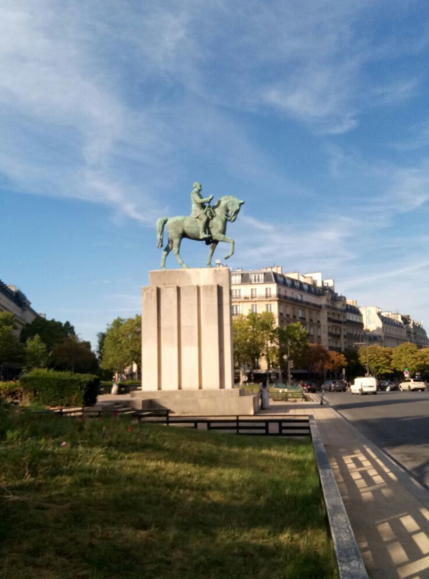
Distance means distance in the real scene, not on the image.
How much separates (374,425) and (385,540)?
1597 cm

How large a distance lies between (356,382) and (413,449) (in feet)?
150

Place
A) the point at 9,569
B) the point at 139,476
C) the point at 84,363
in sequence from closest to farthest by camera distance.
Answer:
the point at 9,569 < the point at 139,476 < the point at 84,363

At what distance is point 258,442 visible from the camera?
14.1m

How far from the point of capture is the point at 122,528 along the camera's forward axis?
17.7 ft

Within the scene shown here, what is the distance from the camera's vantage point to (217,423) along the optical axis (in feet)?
64.8

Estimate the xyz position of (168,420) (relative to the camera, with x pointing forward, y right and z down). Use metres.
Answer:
(17.31, -1.39, 3.97)

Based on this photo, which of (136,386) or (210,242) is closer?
(210,242)

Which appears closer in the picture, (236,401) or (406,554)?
(406,554)

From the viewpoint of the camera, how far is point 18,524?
4994mm

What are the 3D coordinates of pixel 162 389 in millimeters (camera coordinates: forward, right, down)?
(25321, -2310, 4433)

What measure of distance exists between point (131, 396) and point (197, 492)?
1901 cm

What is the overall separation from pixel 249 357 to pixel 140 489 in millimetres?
68437

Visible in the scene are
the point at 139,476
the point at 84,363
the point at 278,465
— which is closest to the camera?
the point at 139,476

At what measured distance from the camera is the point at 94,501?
19.4 feet

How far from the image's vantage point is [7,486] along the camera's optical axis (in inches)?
225

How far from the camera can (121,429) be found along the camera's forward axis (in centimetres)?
1012

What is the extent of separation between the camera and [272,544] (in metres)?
5.68

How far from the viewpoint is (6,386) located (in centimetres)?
2615

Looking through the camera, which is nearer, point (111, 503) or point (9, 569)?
point (9, 569)

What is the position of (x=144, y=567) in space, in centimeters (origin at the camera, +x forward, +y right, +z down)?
(470, -58, 231)

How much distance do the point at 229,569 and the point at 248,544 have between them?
0.72m

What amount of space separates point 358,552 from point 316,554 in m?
1.46
